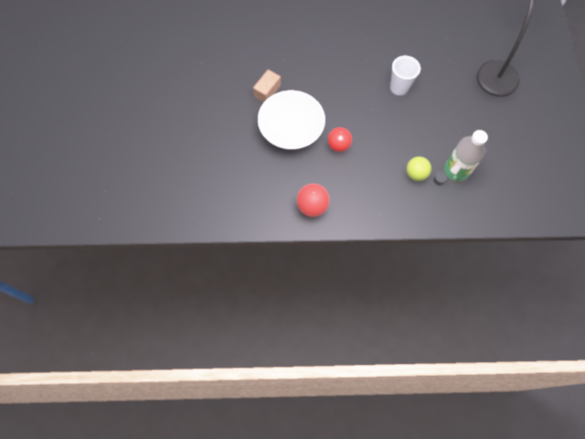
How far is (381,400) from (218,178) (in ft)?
3.529

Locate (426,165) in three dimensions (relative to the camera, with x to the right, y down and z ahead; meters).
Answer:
(0.331, -0.132, 1.281)

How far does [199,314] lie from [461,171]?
1156 mm

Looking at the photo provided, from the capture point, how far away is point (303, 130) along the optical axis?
1.368 m

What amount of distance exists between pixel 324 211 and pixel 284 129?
26.4 centimetres

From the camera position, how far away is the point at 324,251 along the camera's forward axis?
81.95 inches

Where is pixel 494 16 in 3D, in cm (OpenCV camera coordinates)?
(59.2, -59.2, 151.9)

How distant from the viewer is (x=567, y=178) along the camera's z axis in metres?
1.334

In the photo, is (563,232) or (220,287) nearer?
(563,232)

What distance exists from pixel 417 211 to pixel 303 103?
0.409 m

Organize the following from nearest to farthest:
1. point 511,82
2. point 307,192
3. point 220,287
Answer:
point 307,192 → point 511,82 → point 220,287

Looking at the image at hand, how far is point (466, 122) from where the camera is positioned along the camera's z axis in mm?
1390

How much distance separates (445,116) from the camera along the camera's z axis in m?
1.395

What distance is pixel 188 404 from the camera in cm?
186.8

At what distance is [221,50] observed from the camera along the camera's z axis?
1.460 m

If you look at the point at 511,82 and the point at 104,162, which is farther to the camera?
the point at 511,82

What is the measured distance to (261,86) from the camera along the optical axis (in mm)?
1369
